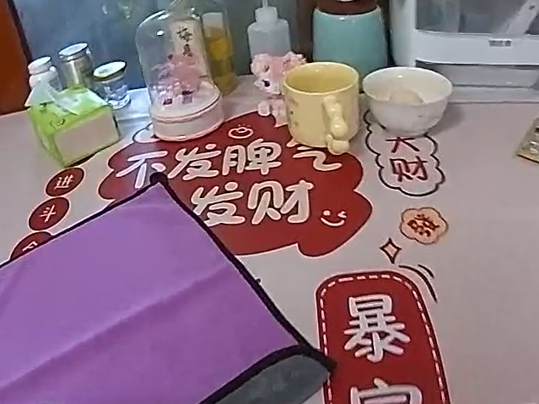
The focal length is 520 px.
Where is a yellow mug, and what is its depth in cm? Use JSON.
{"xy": [320, 90], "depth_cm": 64.0}
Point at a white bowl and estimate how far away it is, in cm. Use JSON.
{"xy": [405, 98], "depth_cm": 63.3}
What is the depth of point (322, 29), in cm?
70.1
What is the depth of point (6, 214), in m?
0.62
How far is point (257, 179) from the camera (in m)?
0.61
